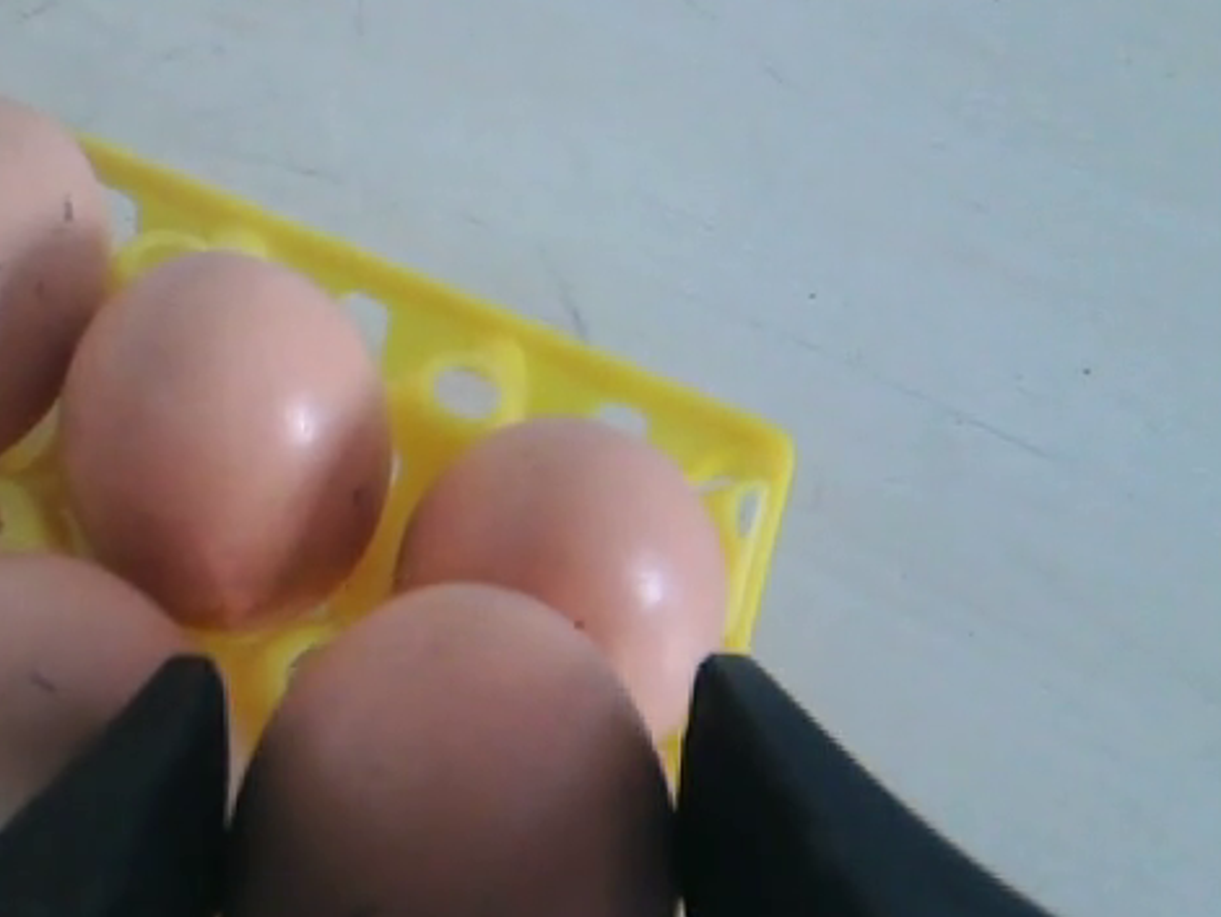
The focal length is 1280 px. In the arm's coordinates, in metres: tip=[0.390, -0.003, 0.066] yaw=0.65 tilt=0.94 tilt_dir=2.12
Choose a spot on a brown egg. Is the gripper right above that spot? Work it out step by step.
Brown egg: pixel (453, 853)
Going straight down, the gripper lands at: (460, 744)
Error right in the image ≈ -0.002 m
Error up in the image ≈ -0.013 m
Image right, in the arm's axes = (cos(yaw), sin(yaw)) = (cos(0.65), sin(0.65)) = (0.796, 0.605)
Image up, in the arm's axes = (-sin(yaw), cos(yaw)) = (-0.605, 0.796)
Move = error right × image right + error up × image up = -0.002 × (0.796, 0.605) + (-0.013) × (-0.605, 0.796) = (0.006, -0.012) m
Goal = tip + move = (0.390, -0.003) + (0.006, -0.012) = (0.396, -0.015) m
Distance to move = √(0.006² + (-0.012)²) = 0.013 m
Lined up (within 0.02 m)? 0.013 < 0.02, so yes
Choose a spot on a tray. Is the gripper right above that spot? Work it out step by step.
Tray: pixel (744, 461)
Going straight down, the gripper lands at: (460, 744)
Error right in the image ≈ 0.057 m
Error up in the image ≈ 0.071 m
Image right, in the arm's axes = (cos(yaw), sin(yaw)) = (cos(0.65), sin(0.65)) = (0.796, 0.605)
Image up, in the arm's axes = (-sin(yaw), cos(yaw)) = (-0.605, 0.796)
Move = error right × image right + error up × image up = 0.057 × (0.796, 0.605) + 0.071 × (-0.605, 0.796) = (0.002, 0.091) m
Goal = tip + move = (0.390, -0.003) + (0.002, 0.091) = (0.392, 0.088) m
Distance to move = √(0.002² + 0.091²) = 0.091 m
Lined up (within 0.02 m)? 0.091 ≥ 0.02, so no
